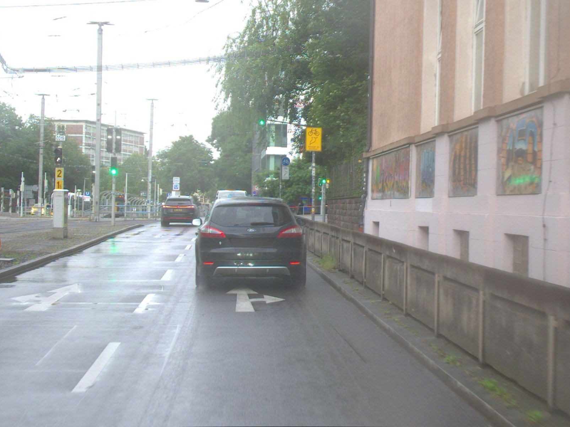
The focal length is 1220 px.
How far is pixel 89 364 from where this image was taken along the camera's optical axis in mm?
10799

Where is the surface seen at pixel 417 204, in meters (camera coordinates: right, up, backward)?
(3.03, 0.21, -27.97)

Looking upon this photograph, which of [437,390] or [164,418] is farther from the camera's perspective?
[437,390]

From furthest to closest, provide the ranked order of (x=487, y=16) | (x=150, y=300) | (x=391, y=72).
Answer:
1. (x=391, y=72)
2. (x=487, y=16)
3. (x=150, y=300)

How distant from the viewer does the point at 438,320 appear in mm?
12361

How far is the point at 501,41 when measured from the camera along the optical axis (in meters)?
19.5

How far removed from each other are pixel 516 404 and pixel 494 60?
1468cm

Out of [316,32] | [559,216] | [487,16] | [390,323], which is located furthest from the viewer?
[316,32]

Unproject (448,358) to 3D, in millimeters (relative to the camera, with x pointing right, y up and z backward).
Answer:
(1404, -1242, -10499)

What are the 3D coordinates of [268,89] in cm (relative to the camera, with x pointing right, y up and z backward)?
(-68, 515, -5111)

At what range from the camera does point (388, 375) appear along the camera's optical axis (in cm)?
1016

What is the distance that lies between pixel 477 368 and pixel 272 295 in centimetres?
851

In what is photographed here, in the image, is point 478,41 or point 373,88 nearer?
point 478,41

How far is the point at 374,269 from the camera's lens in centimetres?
1826

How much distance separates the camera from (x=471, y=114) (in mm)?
23242

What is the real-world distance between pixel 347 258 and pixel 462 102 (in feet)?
12.2

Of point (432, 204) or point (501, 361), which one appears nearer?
point (501, 361)

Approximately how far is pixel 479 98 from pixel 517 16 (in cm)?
416

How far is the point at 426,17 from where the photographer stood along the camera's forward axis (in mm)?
27897

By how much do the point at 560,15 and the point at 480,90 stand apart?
7369 millimetres

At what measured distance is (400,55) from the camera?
106ft

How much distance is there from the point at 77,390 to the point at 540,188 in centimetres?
920

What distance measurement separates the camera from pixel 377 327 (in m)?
13.8
